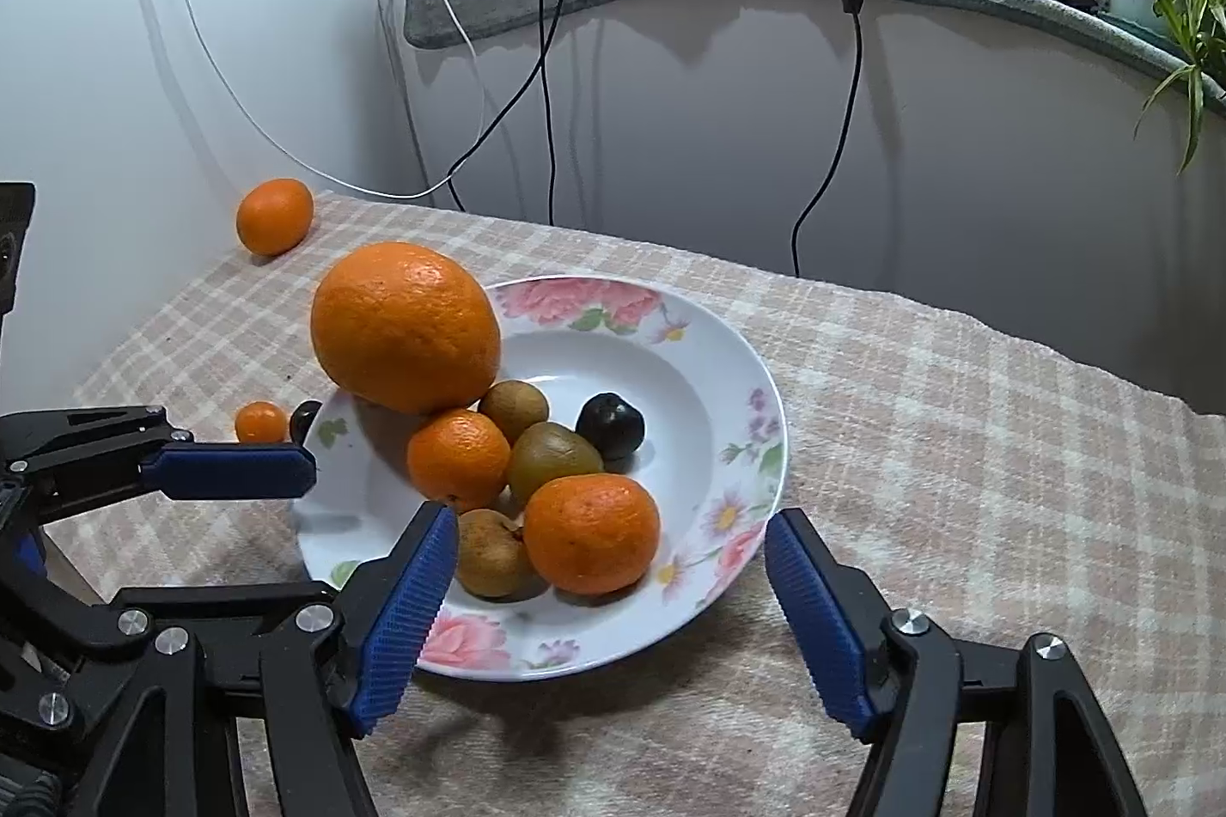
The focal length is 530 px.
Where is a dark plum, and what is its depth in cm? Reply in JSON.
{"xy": [610, 423], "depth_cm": 19.1}
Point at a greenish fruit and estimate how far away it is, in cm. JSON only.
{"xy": [554, 460], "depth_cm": 17.1}
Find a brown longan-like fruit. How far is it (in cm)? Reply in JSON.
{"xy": [494, 554], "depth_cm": 15.1}
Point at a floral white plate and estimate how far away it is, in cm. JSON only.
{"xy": [716, 368], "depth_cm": 20.4}
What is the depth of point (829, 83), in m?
0.33
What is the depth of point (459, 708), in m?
0.14
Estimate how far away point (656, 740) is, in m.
0.13
